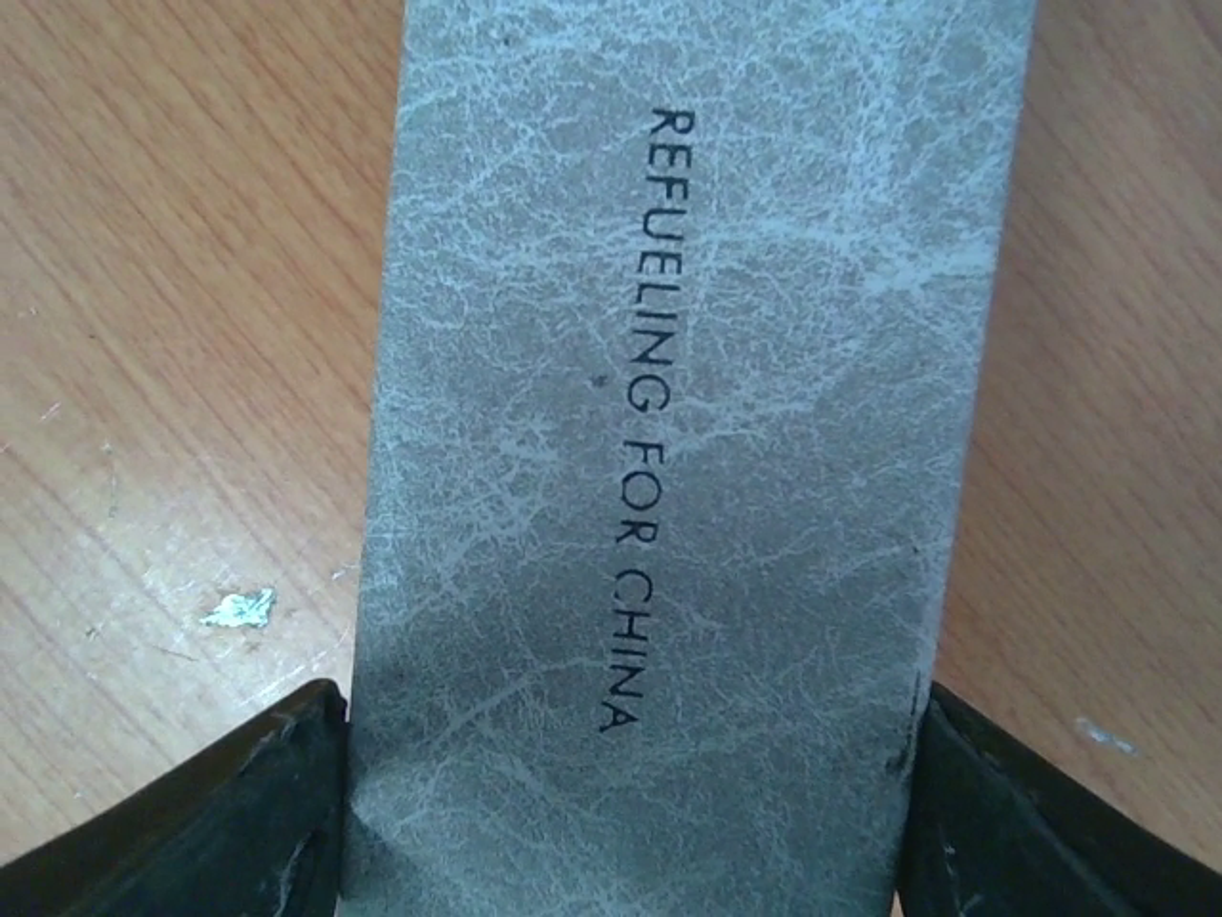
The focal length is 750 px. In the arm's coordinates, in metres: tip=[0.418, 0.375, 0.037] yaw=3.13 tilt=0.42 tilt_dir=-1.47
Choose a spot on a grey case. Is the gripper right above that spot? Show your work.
Grey case: at (694, 234)
Where the gripper would land: (621, 709)
Gap right in the image: about 0.009 m
Gap up in the image: about 0.056 m
Image right, in the arm's axes = (cos(yaw), sin(yaw)) = (cos(3.13), sin(3.13)) = (-1.000, 0.012)
Image up, in the arm's axes = (-sin(yaw), cos(yaw)) = (-0.012, -1.000)
Move = gap right * image right + gap up * image up = 0.009 * (-1.000, 0.012) + 0.056 * (-0.012, -1.000) = (-0.010, -0.056) m
Target = tip + move = (0.418, 0.375) + (-0.010, -0.056) = (0.408, 0.319) m
Length of the move = sqrt((-0.010)^2 + (-0.056)^2) = 0.057 m
Lined up (within 0.02 m)? 0.057 >= 0.02, so no
